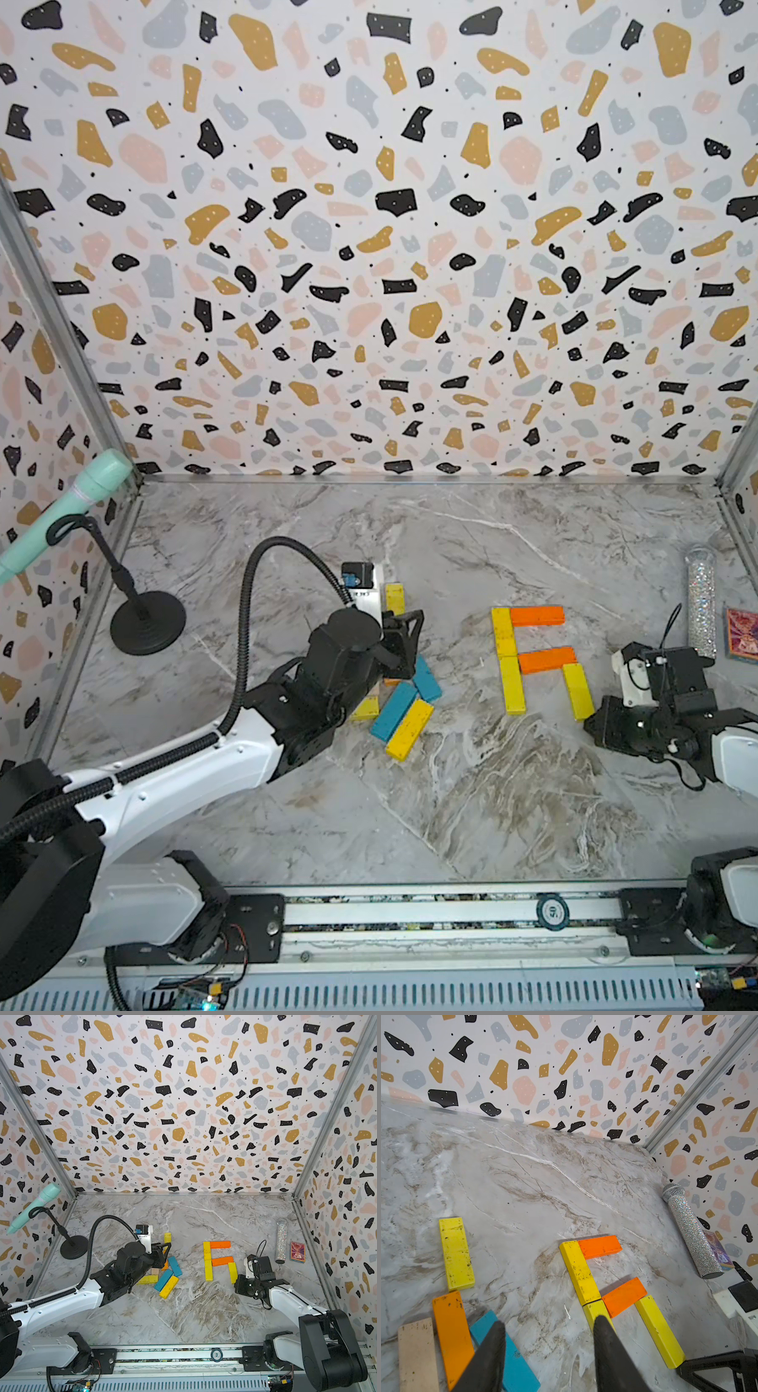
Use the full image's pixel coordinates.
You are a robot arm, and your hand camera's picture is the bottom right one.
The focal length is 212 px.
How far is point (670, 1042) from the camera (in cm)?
50.3
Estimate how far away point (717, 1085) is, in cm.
58.3
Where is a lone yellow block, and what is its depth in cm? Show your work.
Location: (456, 1253)
Edges: (451, 1218), (462, 1289)
Size in the image = sqrt((462 - 451)^2 + (1289 - 1218)^2) = 72 px
Actual size ≈ 9.0 cm
Distance = focal length * actual size / size in the image = 212 * 9.0 / 72 = 26.5 cm
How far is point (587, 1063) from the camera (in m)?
0.482
